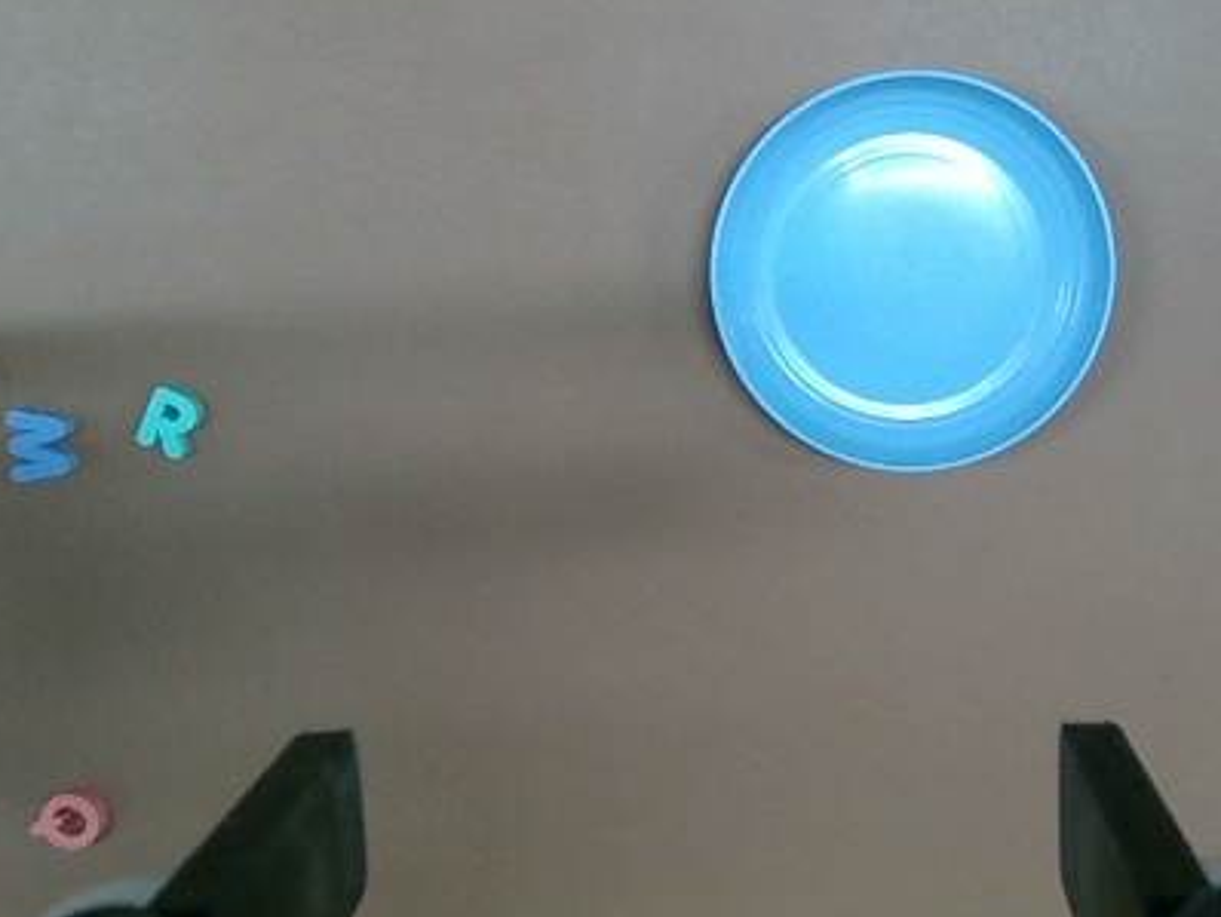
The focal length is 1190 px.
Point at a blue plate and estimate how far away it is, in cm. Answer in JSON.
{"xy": [912, 246], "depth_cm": 60.0}
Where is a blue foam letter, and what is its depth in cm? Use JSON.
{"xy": [38, 437], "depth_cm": 62.0}
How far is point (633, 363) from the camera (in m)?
0.615
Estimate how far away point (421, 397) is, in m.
0.619
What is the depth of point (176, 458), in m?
0.624
